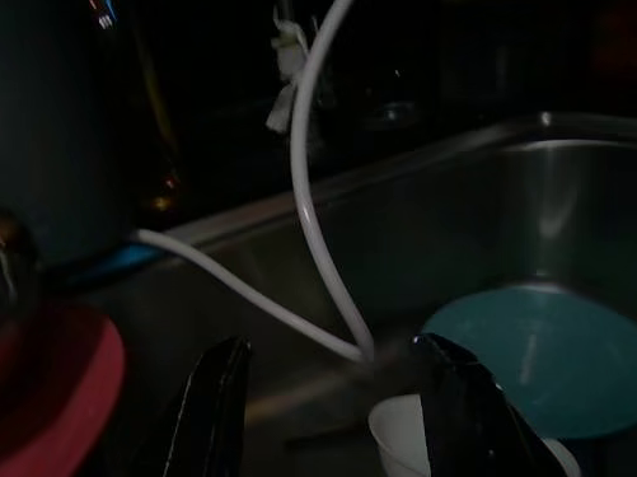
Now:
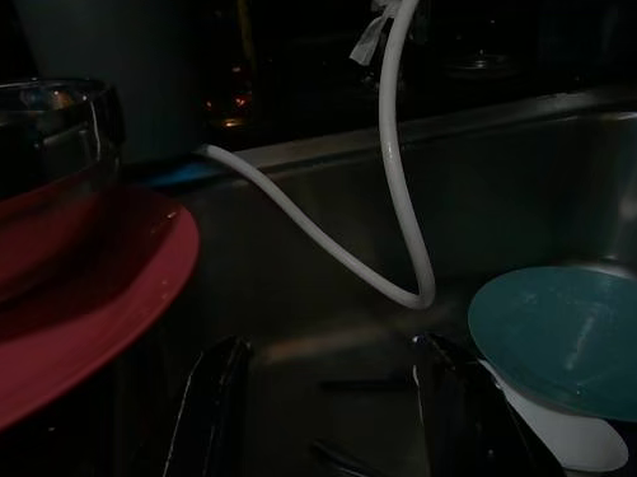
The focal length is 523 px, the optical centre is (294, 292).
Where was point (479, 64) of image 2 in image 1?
[390, 114]
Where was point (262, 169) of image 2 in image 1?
[197, 244]
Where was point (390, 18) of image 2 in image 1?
[297, 86]
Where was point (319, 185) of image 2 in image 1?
[254, 250]
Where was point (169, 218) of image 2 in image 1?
[95, 332]
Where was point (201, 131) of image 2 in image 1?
[128, 219]
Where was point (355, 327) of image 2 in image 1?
[311, 379]
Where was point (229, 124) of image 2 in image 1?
[158, 204]
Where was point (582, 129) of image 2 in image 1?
[493, 162]
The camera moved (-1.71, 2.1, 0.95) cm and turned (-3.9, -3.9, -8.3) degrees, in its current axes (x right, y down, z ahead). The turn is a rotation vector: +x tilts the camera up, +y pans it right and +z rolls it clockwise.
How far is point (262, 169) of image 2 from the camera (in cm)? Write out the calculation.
Same point in image 1: (197, 244)
Lens distortion: small
Without the rotation = (197, 244) rotated by (3.9, 3.9, 8.3) degrees = (243, 198)
Shift in y = 198 − 169 = 29 px
Pixels from centre = 198 − 292 = -94 px
Depth = (focal length × move down − pixels from centre × move ahead) / shift = (523 × 2.1 − (-94) × 0.95) / 29 = (1098.3 − (-89.3)) / 29 = 1187.6 / 29 = 41.0 cm
